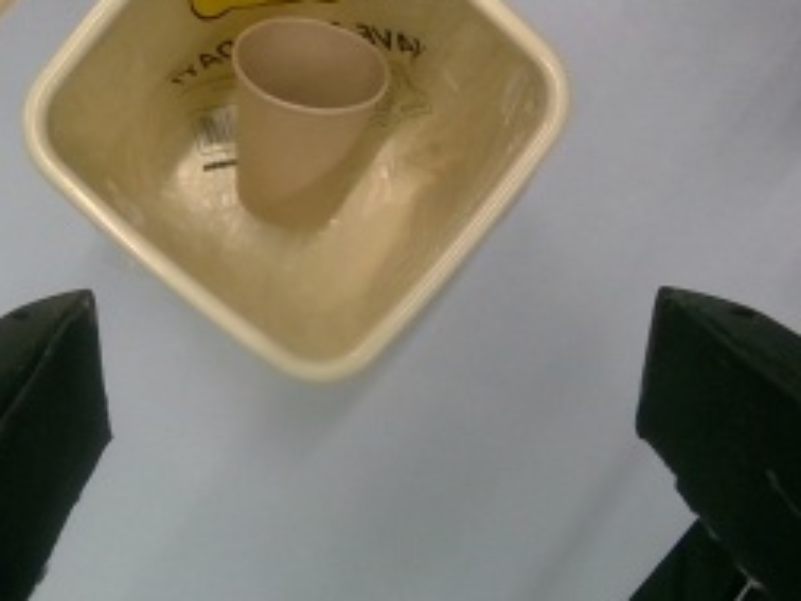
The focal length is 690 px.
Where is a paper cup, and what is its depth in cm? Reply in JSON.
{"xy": [303, 119], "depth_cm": 29.1}
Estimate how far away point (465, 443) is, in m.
0.400
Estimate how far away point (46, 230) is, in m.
0.386
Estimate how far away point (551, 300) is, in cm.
40.1
